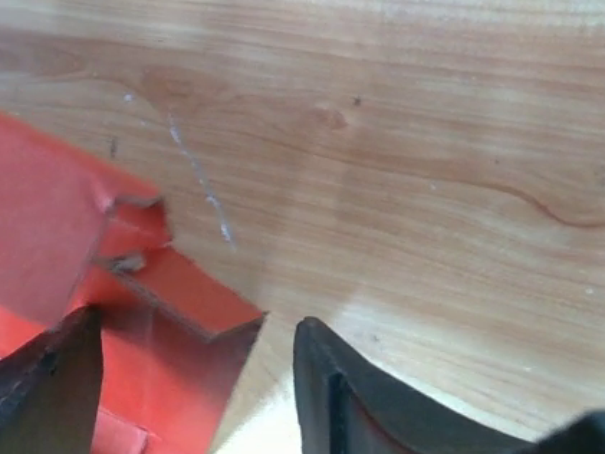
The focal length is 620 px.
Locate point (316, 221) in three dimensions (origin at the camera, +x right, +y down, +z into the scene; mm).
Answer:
(3, -1, 168)

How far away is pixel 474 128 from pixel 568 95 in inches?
0.77

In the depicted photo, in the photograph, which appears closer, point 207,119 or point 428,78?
point 428,78

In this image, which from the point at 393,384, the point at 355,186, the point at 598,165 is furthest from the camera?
the point at 355,186

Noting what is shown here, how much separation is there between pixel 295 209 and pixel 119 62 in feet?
0.228

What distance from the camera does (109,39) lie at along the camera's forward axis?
180 mm

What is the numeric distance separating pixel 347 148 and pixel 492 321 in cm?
5.5

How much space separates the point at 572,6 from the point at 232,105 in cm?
8.3

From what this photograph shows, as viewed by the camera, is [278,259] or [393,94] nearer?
[393,94]

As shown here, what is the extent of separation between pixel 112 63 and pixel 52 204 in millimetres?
87

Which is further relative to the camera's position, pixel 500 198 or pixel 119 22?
pixel 119 22

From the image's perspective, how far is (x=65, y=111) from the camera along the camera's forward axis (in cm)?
19.3

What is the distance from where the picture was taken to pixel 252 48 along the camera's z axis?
0.163 meters

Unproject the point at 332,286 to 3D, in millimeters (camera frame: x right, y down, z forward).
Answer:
(8, 16, 171)

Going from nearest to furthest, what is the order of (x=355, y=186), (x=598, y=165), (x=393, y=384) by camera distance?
(x=393, y=384)
(x=598, y=165)
(x=355, y=186)

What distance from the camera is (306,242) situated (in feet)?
0.560

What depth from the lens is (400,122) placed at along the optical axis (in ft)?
0.503

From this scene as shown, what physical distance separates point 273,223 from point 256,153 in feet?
0.066

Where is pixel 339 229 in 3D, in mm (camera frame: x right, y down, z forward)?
(9, 1, 166)

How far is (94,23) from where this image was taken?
18.1cm

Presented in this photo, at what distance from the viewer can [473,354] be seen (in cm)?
16.0

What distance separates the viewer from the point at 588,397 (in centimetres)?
15.2

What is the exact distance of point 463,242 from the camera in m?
0.154
